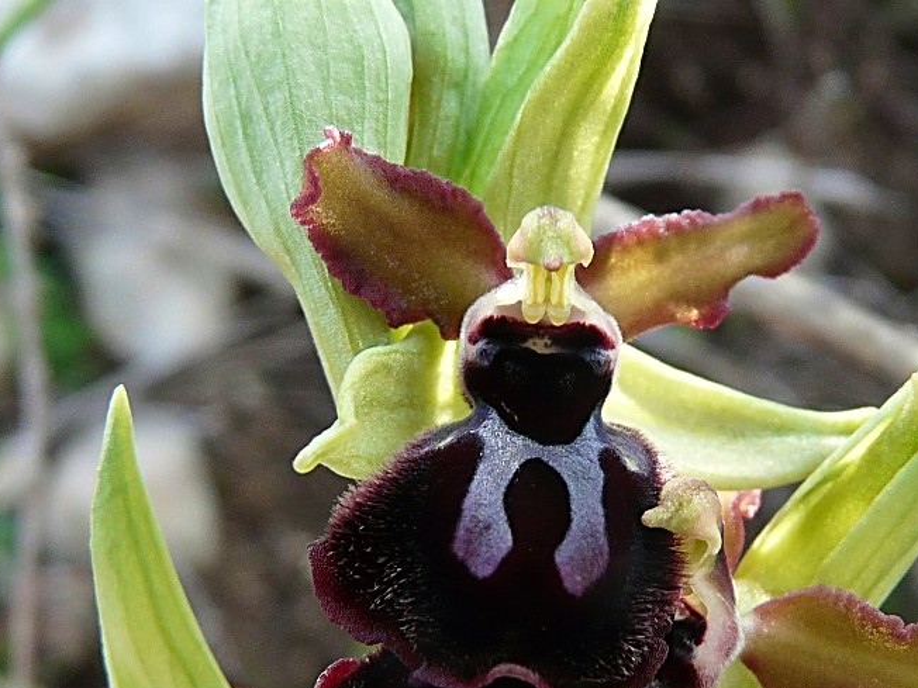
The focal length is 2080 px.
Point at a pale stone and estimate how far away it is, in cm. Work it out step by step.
Location: (149, 266)
Opposite edges: (121, 162), (178, 365)
Span in the image = sqrt((178 - 121)^2 + (365 - 162)^2) = 211 px
Actual span: about 2.1 cm
Depth = focal length * actual span / span in the image = 2080 * 2.1 / 211 = 20.7 cm
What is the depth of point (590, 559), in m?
0.076
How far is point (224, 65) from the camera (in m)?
0.086
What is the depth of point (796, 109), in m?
0.220
